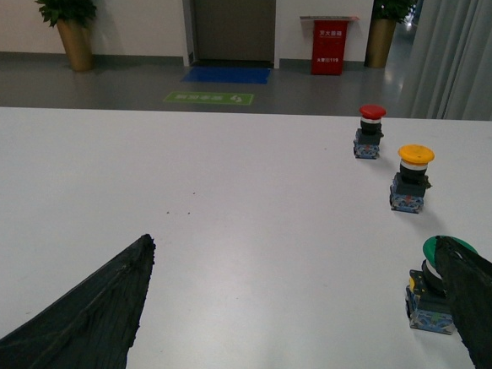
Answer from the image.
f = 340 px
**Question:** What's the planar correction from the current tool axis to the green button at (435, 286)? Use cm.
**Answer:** Go 11.8 centimeters right and 12.4 centimeters down.

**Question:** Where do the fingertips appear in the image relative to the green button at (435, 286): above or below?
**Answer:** The fingertips appear above the green button at (435, 286) in the image.

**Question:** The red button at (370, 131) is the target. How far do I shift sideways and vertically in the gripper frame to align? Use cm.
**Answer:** Move 14.8 centimeters right and 12.4 centimeters down.

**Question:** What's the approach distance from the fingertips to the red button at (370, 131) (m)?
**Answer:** Around 0.373 meters to go.

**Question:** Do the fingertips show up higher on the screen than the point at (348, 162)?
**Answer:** No.

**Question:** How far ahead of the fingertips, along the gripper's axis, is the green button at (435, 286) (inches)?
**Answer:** About 3.6 inches along the axis.

